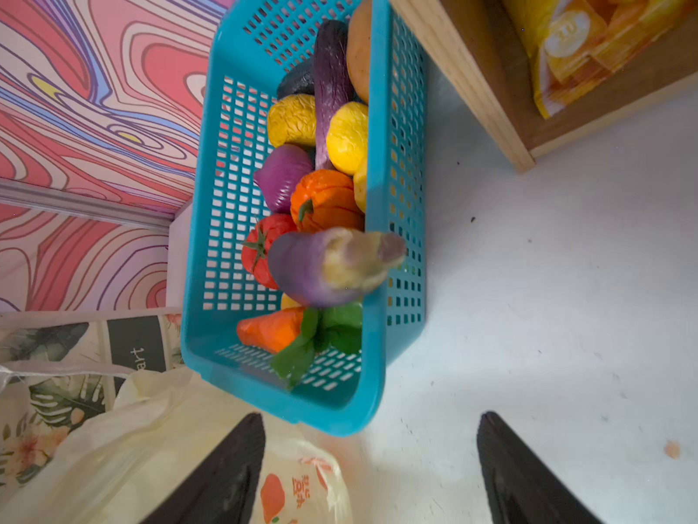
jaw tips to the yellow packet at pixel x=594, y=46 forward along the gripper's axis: 12.2 cm
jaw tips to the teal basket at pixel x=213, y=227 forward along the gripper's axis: 24.3 cm
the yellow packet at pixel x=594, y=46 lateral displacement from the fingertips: 12.1 cm right
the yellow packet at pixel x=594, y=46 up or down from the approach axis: Up
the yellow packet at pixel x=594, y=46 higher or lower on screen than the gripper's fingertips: Higher
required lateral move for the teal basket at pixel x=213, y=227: Left
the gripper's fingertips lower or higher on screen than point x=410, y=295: Lower
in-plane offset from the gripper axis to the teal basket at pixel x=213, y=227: 16.9 cm left; 2.6 cm down
